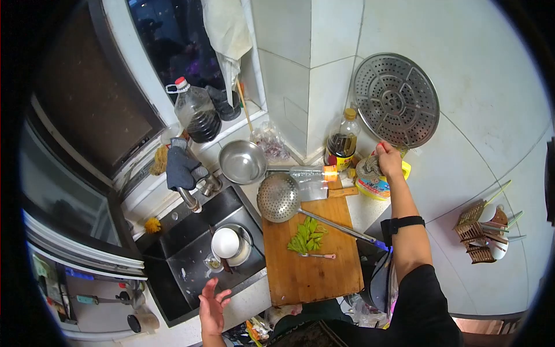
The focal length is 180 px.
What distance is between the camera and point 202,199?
69.3cm

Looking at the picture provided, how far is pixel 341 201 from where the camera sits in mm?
629

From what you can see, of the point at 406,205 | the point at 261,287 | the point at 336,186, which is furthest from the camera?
the point at 336,186

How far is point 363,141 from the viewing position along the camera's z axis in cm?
62.8

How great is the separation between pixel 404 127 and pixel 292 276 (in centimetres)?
57.7

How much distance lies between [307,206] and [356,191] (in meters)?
0.188

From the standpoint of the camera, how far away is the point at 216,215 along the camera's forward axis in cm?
81.8

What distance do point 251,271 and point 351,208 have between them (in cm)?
55.9

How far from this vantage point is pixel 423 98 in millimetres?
311

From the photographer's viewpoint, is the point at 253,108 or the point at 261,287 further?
the point at 253,108

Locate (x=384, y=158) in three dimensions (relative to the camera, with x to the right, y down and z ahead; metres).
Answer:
(0.244, -0.058, 0.399)

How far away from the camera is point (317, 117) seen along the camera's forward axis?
54.9cm

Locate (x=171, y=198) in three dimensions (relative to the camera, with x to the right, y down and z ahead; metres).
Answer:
(-0.505, 0.073, 0.643)

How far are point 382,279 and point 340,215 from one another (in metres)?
0.322

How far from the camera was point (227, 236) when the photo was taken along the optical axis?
26.00 inches

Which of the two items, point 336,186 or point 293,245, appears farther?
point 336,186

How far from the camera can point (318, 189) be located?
669mm

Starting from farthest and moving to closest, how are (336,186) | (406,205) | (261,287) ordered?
(336,186) > (261,287) > (406,205)

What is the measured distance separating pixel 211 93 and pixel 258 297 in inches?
29.13

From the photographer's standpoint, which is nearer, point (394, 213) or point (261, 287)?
point (394, 213)

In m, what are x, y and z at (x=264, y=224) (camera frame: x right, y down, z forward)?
(-0.083, 0.150, 0.610)

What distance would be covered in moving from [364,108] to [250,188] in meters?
0.523

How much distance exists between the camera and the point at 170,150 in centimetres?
35.6
